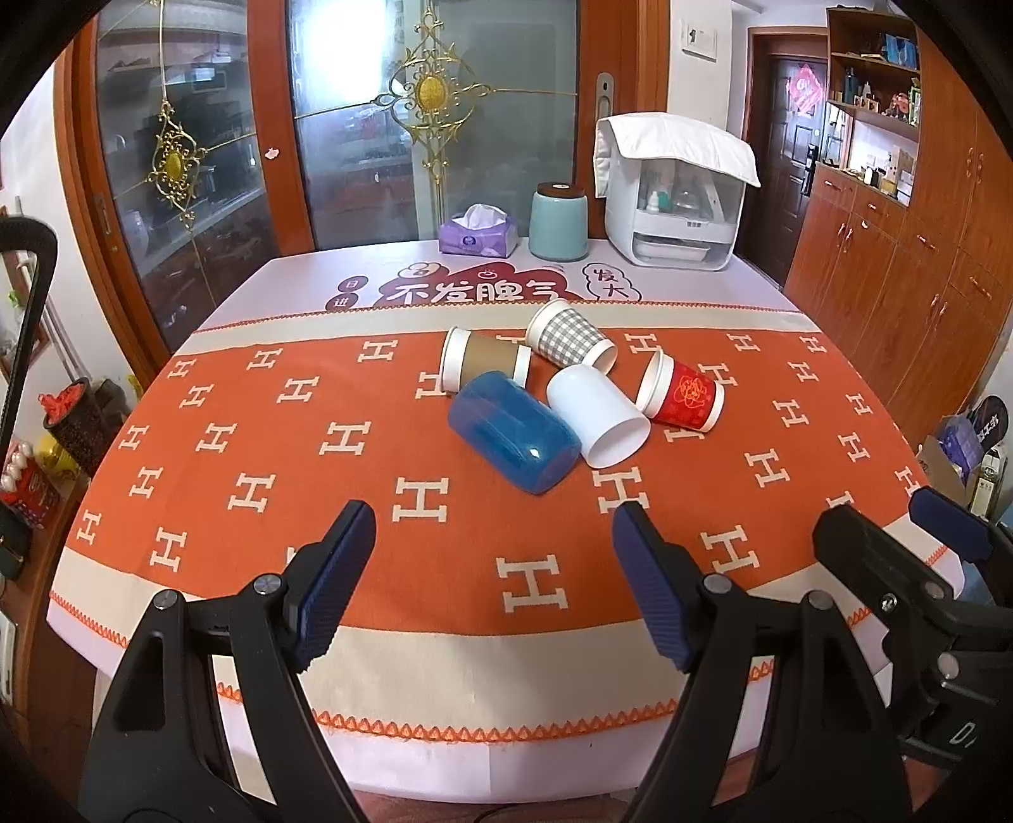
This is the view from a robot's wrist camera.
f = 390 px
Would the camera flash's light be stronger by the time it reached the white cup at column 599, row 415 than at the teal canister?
yes
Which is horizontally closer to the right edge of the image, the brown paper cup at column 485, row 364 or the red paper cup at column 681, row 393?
the red paper cup
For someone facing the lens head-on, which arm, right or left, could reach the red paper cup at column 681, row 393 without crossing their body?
left
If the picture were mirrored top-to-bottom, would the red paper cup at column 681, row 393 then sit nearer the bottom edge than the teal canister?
no
